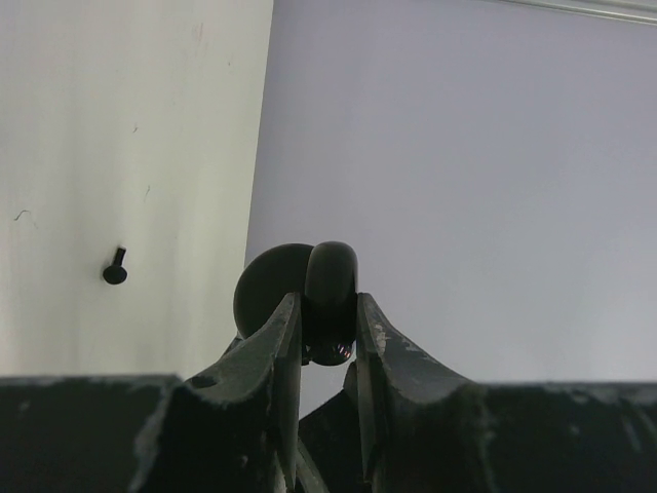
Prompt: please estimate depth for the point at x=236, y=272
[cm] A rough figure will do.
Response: approx. 71 cm

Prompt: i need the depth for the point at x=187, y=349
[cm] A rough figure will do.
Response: approx. 52 cm

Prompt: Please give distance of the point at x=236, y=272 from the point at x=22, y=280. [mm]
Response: approx. 481 mm

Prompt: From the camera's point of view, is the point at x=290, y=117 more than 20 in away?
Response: yes

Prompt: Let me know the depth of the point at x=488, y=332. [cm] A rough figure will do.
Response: approx. 79 cm

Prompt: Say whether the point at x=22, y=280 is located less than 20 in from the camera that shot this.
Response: yes

